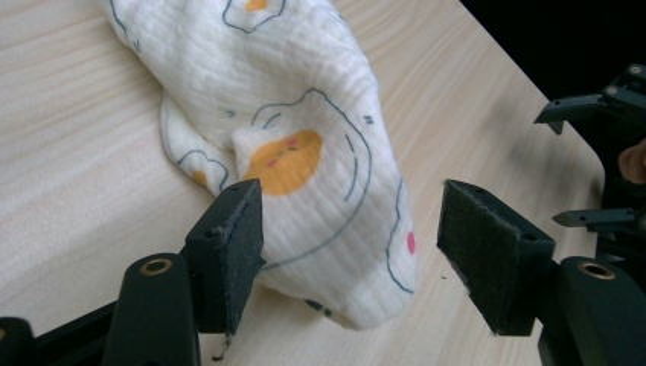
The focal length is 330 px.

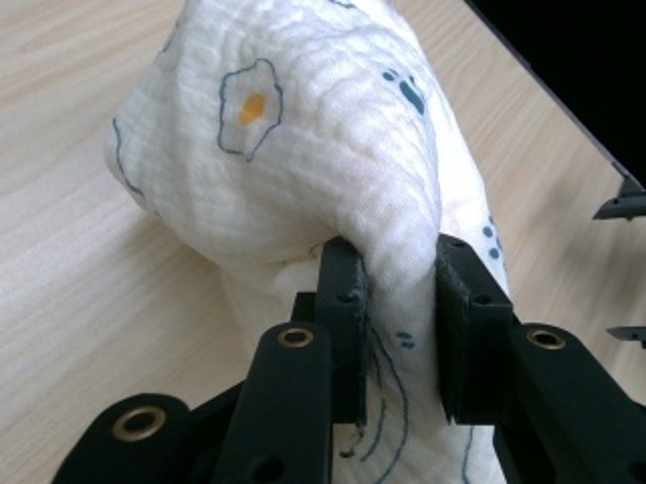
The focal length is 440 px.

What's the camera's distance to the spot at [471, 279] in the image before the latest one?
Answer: 3.4 inches
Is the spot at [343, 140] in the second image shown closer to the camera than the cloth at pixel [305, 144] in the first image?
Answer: yes
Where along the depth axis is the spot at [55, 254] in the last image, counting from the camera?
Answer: 7.9 inches
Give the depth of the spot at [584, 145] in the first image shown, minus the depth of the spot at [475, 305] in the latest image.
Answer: 11.4 inches
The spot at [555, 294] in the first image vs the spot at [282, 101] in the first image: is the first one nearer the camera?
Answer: yes
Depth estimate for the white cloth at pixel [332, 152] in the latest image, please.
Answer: 3.6 inches
